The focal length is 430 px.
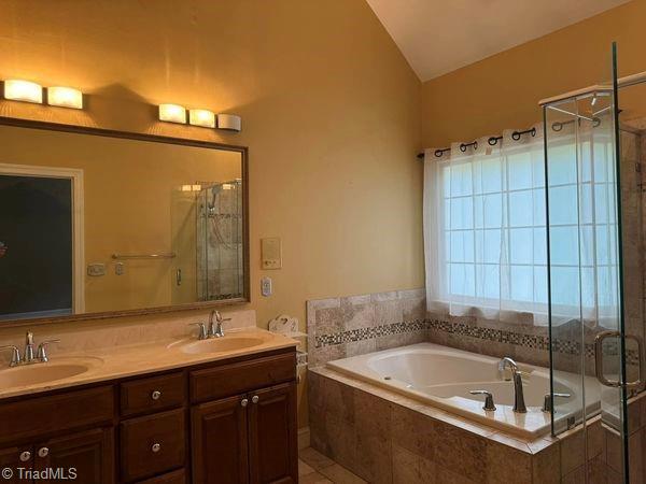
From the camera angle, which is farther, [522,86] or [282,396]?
[522,86]

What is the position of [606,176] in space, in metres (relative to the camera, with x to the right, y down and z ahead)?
(1.19, -0.27, 1.81)

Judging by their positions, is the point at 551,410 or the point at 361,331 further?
the point at 361,331

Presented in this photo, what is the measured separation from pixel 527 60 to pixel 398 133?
107cm

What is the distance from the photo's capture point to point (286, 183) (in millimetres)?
2996

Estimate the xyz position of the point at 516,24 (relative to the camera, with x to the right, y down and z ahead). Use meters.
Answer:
(1.35, -1.52, 3.02)

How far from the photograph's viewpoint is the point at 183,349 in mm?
2326

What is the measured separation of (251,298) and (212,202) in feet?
2.17

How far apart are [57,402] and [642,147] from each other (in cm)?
321

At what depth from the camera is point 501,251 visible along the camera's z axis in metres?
3.15

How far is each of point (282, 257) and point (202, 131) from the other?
96 cm

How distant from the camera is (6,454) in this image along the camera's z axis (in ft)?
5.26

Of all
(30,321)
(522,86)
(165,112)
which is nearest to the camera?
(30,321)

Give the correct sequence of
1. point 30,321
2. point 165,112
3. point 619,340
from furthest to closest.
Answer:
point 165,112 > point 30,321 > point 619,340

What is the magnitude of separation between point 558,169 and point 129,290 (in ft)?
7.40

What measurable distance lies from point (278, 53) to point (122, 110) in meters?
1.15

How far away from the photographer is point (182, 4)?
2.58 m

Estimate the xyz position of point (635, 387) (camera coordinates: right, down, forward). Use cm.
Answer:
(141, 66, 195)

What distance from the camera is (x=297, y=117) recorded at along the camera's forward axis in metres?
3.07

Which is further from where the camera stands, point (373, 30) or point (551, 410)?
point (373, 30)

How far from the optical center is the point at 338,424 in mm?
2812

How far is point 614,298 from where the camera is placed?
177 cm

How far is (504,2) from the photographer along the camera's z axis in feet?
9.67
